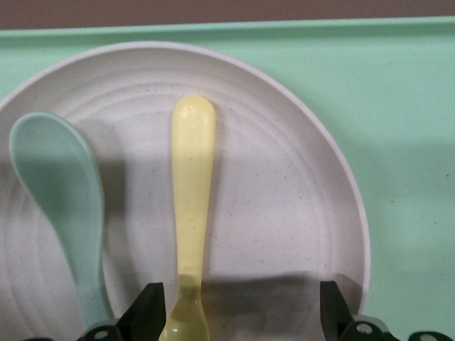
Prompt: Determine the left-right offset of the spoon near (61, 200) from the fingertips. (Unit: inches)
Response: Left by 3.4 in.

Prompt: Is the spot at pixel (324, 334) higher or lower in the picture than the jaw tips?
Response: Lower.

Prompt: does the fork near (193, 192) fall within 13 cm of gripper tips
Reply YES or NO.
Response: YES.

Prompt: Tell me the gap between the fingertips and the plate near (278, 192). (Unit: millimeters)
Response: 55 mm.

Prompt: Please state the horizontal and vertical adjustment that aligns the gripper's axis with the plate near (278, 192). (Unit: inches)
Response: Right by 0.7 in; up by 2.0 in.

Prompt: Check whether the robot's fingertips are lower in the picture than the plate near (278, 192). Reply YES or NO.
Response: YES.

